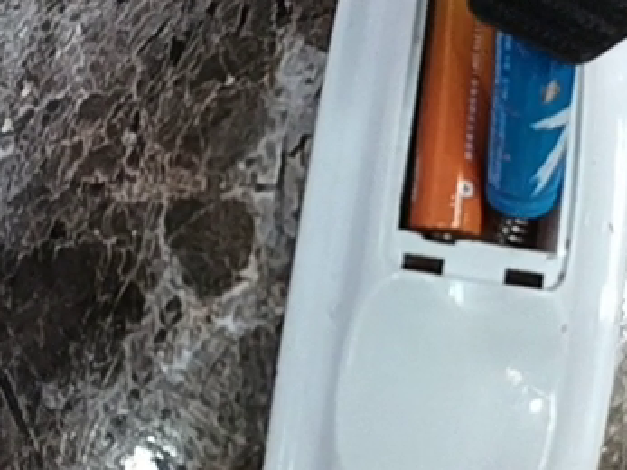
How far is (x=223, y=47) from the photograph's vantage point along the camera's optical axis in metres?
0.11

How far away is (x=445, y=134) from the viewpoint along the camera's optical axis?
0.08 m

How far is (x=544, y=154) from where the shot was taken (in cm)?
7.3

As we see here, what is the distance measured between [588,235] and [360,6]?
0.05 m

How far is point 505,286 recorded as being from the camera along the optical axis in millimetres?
77

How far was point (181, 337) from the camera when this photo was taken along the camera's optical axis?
102 mm

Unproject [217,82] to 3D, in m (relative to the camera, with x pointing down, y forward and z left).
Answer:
(-0.027, 0.106, 0.017)

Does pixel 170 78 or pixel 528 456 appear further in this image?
pixel 170 78

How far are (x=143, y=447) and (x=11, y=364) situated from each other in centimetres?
3.0

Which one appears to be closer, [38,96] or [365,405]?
[365,405]

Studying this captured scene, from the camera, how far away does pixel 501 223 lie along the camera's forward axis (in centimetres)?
8.1

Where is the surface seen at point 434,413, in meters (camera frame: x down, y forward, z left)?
(0.023, 0.077, -0.015)

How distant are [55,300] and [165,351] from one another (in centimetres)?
2.3

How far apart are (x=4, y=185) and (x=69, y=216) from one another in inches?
0.64

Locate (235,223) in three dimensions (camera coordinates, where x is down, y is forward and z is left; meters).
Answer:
(-0.002, 0.103, 0.013)

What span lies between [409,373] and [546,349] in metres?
0.02

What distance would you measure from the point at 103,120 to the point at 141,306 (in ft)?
0.11

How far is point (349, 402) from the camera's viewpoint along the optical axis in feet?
0.26

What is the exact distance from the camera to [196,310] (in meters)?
0.10

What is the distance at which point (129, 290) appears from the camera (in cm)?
10.4
